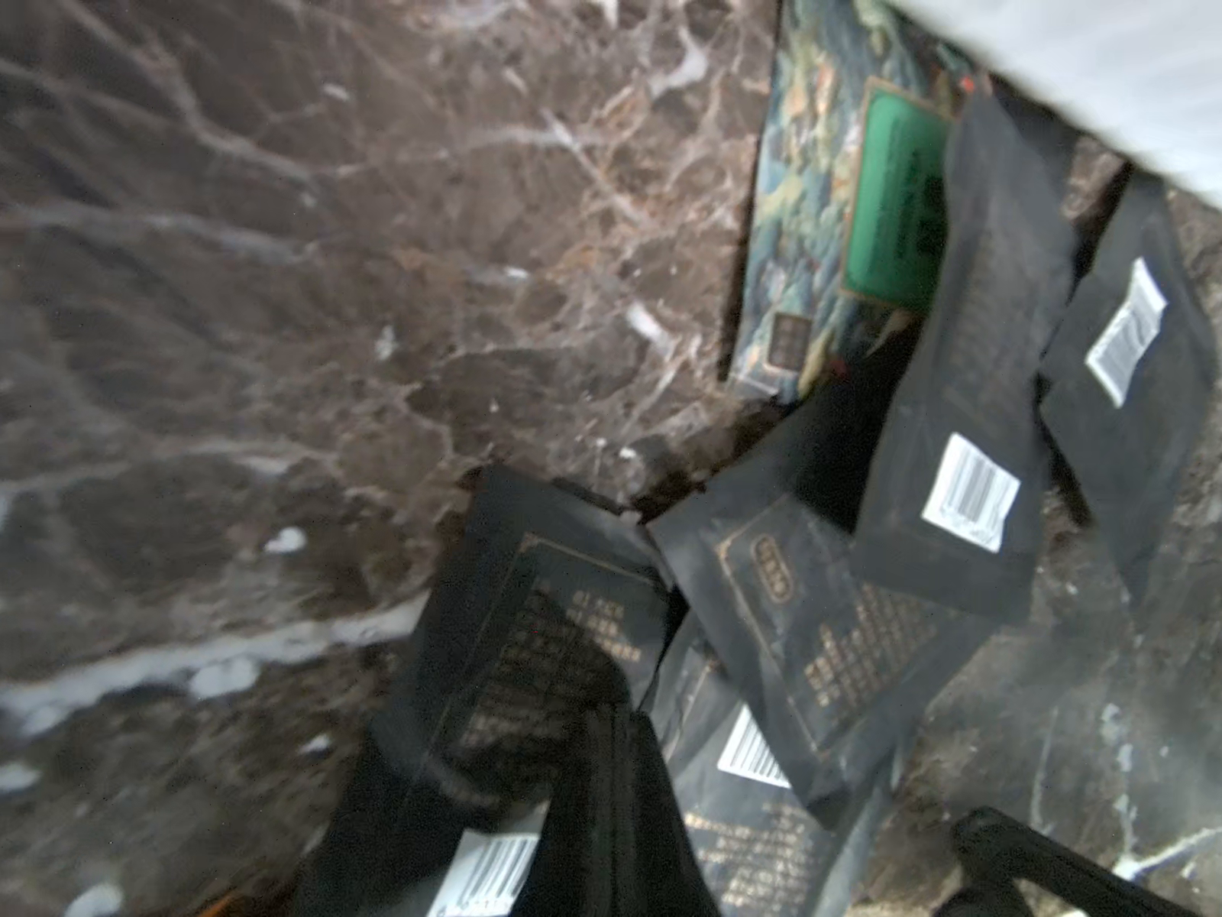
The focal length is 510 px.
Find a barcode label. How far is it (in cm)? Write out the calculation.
Position in the image: (974, 491)
Edges: (958, 536), (987, 455)
Size in pixels = sqrt((987 - 958)**2 + (536 - 455)**2) = 86 px
Real size ~ 1.6 cm
Distance = focal length * real size / size in pixels = 510 * 1.6 / 86 = 9.5 cm
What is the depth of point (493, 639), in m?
0.087
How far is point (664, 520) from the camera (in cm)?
9.1
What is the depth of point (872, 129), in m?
0.097
